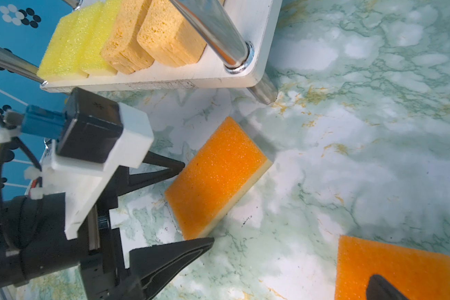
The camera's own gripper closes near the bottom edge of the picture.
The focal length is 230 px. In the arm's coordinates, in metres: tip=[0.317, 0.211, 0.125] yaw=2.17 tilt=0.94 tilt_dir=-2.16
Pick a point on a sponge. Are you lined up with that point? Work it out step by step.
Sponge: at (405, 269)
Spot straight below the gripper: (314, 269)
Gap right in the picture ~ 0.063 m
Gap up in the picture ~ 0.003 m
Picture right, in the arm's axes = (cos(yaw), sin(yaw)) = (cos(2.17), sin(2.17)) = (-0.564, 0.826)
Picture up, in the arm's axes = (-sin(yaw), cos(yaw)) = (-0.826, -0.564)
Move = gap right * picture right + gap up * picture up = 0.063 * (-0.564, 0.826) + 0.003 * (-0.826, -0.564) = (-0.038, 0.050) m
Goal = tip + move = (0.317, 0.211) + (-0.038, 0.050) = (0.279, 0.261) m
Distance to move = sqrt((-0.038)**2 + 0.050**2) = 0.063 m
Lined up (within 0.02 m)? 0.063 >= 0.02, so no
